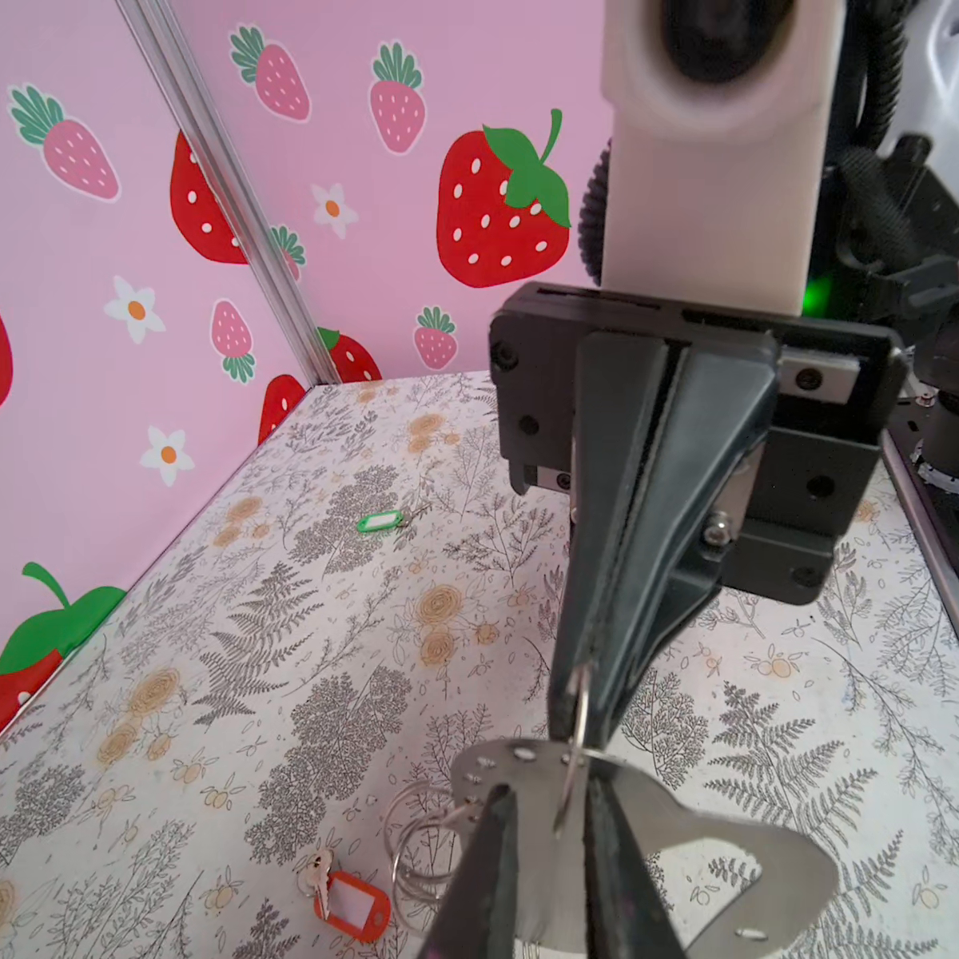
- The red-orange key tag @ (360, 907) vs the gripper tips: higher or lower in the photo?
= lower
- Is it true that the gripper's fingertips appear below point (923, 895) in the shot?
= no
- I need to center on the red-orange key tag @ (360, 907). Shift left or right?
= left
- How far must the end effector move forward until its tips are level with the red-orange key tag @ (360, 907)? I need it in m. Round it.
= 0.11
